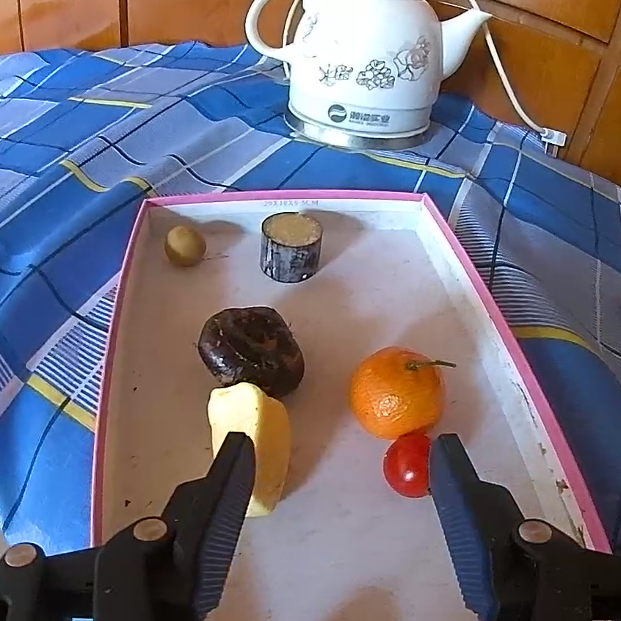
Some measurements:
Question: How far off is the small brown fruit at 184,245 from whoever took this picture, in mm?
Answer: 244 millimeters

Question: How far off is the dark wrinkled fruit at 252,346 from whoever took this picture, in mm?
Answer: 188 millimeters

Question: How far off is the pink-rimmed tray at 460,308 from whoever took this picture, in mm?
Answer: 253 millimeters

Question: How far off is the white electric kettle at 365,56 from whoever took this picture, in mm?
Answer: 337 millimeters

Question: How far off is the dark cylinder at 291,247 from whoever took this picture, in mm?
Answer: 241 millimeters

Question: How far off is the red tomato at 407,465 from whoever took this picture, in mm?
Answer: 167 millimeters

